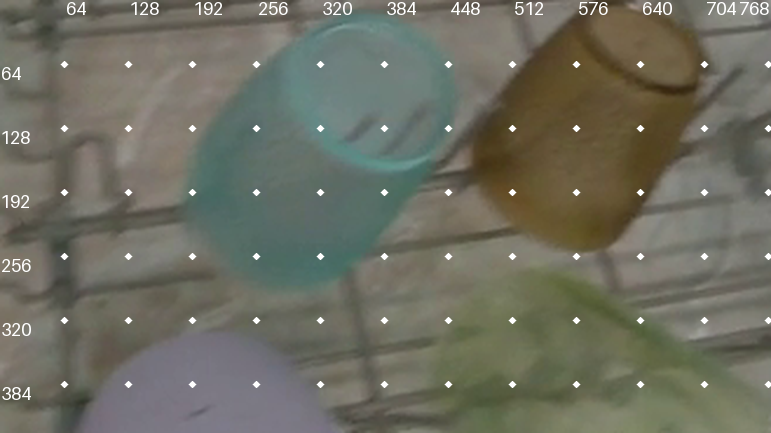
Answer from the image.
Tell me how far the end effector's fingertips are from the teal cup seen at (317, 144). 17.1 cm
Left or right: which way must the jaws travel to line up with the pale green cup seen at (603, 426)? Right
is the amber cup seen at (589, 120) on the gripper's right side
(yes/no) Yes
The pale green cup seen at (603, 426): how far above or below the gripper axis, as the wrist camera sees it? 12.3 cm down
